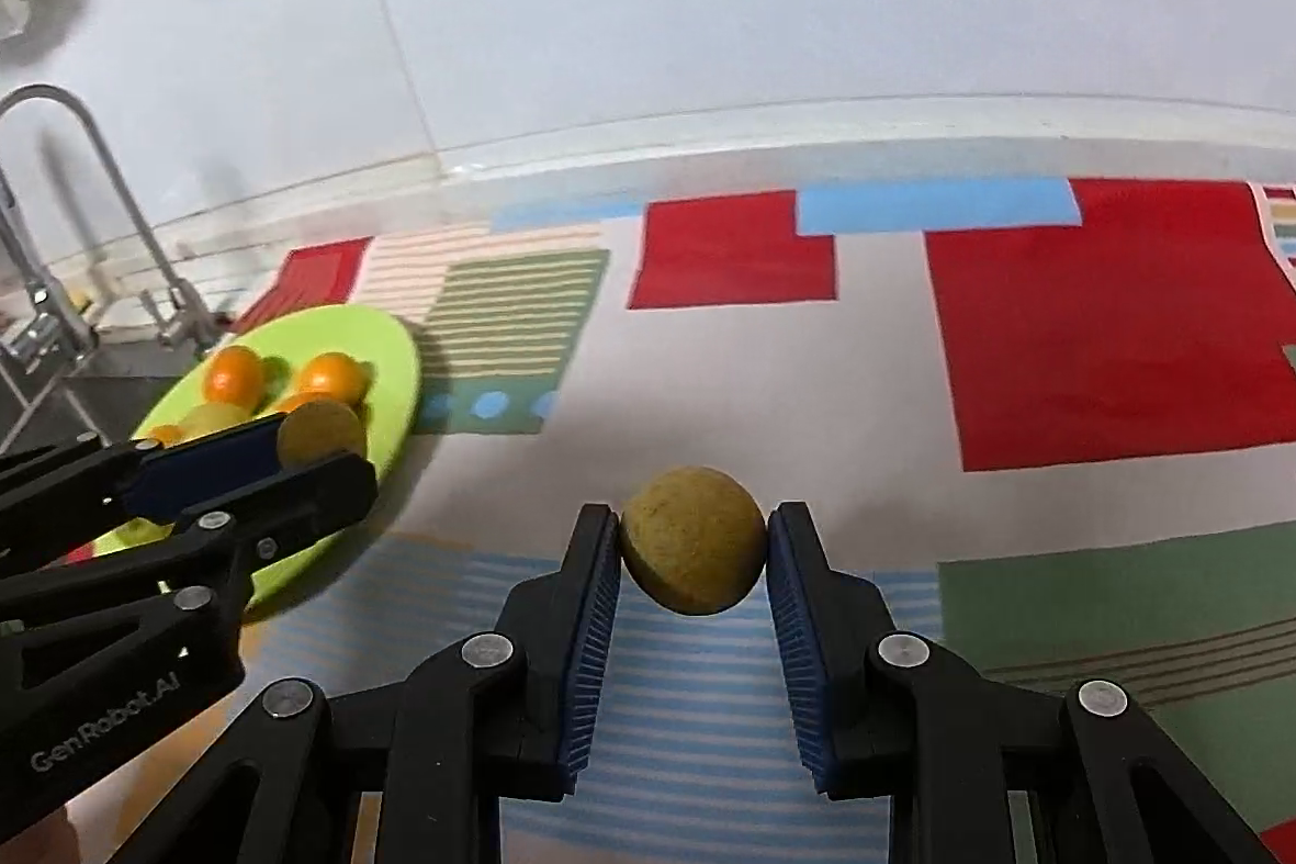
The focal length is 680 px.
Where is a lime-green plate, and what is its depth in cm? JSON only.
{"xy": [356, 330], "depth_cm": 34.8}
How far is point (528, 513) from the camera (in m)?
0.254
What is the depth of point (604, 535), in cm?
11.2
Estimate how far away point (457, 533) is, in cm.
25.0
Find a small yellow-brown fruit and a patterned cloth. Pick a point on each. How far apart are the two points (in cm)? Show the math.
Small yellow-brown fruit: pixel (691, 528), depth ≈ 11.3 cm
Patterned cloth: pixel (1136, 435), depth ≈ 22.4 cm
Offset across the image ≈ 17.5 cm
Depth offset = 22.4 − 11.3 = 11.1 cm
Distance = √(offset across the image² + depth offset²) = √(17.5² + 11.1²) = 20.7 cm
